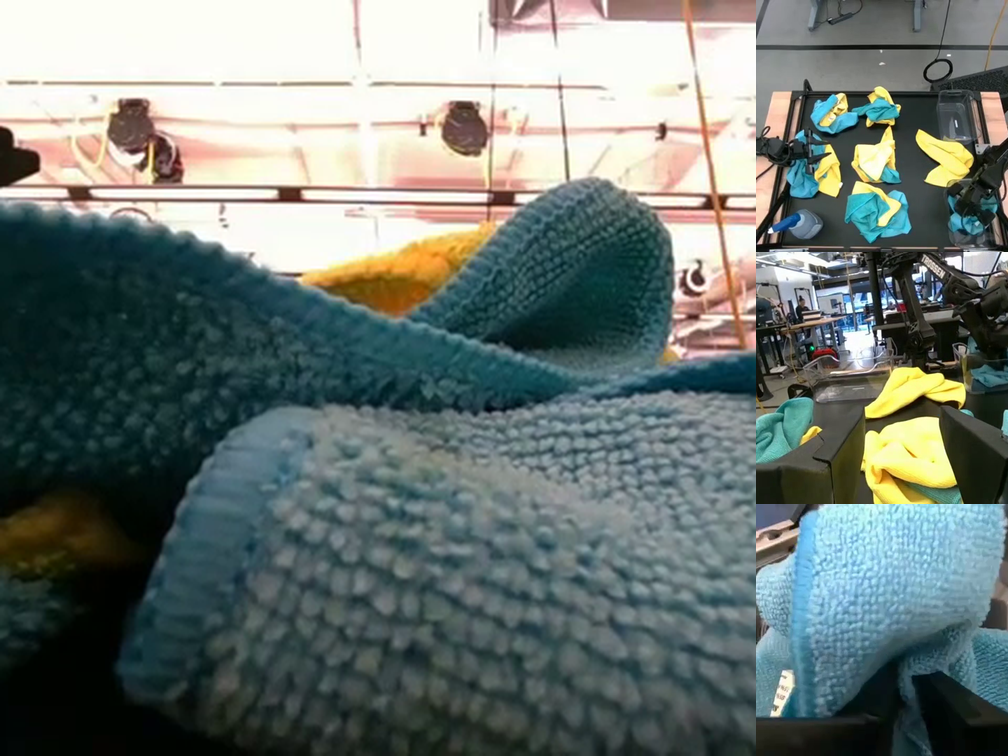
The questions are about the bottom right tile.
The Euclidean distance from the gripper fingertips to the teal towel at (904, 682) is 0.027 m.
